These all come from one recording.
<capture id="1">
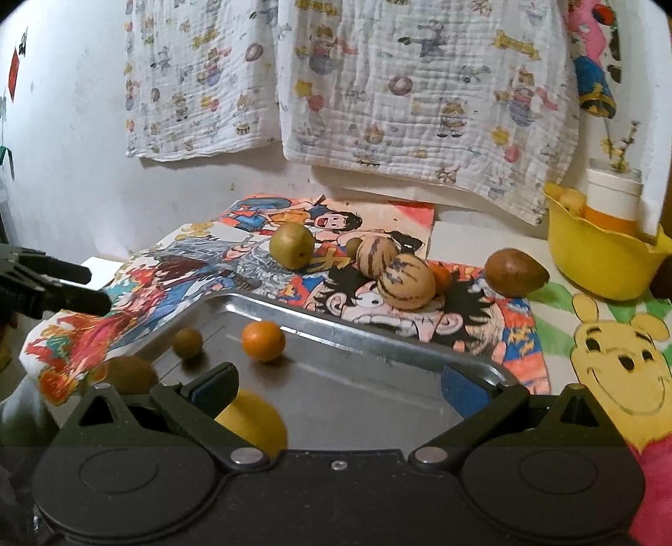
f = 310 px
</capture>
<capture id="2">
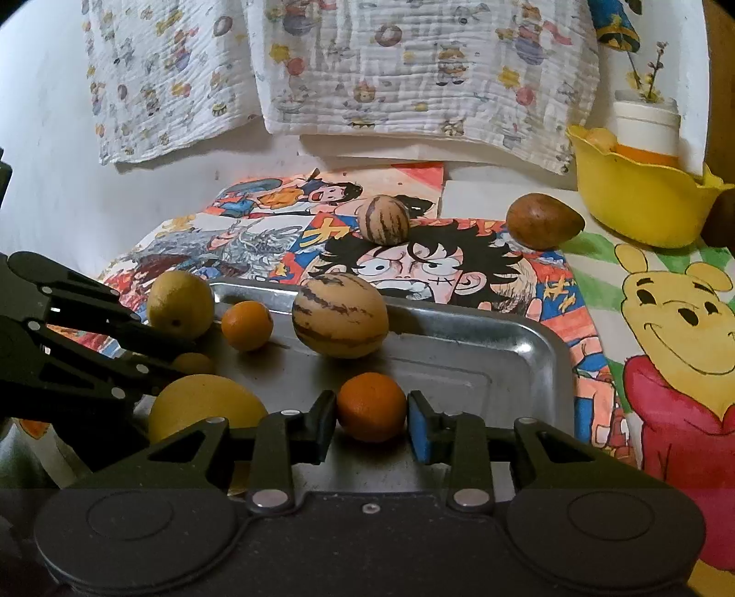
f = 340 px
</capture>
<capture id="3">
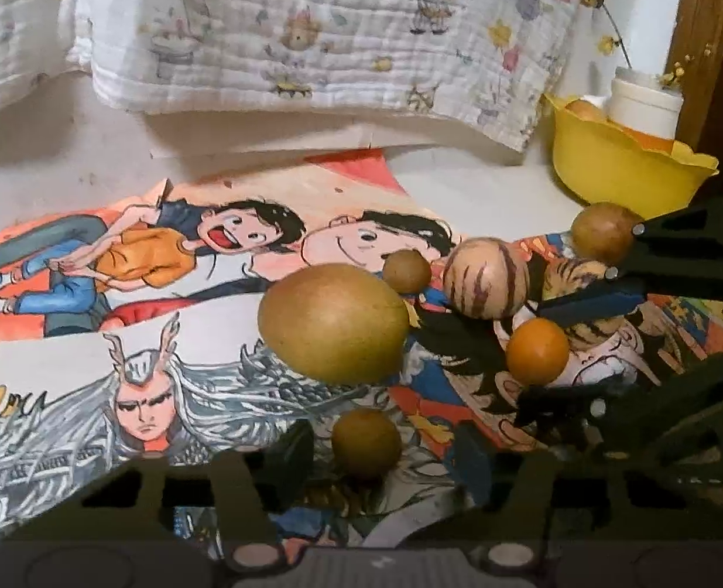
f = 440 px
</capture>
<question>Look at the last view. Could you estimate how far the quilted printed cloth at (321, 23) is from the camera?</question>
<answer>282 mm</answer>
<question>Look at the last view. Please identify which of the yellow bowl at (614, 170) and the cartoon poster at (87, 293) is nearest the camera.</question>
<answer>the cartoon poster</answer>
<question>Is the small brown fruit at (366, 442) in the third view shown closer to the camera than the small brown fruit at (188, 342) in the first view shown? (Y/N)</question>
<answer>Y</answer>
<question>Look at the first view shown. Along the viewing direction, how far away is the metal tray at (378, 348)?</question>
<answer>249 mm</answer>
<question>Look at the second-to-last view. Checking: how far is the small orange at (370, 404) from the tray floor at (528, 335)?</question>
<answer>112 mm</answer>
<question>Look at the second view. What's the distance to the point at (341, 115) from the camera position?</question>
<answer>414 mm</answer>
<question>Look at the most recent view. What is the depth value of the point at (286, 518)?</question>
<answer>139 mm</answer>
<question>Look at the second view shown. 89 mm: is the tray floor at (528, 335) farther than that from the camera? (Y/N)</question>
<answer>Y</answer>
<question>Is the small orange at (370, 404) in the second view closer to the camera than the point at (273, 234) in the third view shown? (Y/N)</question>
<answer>Y</answer>
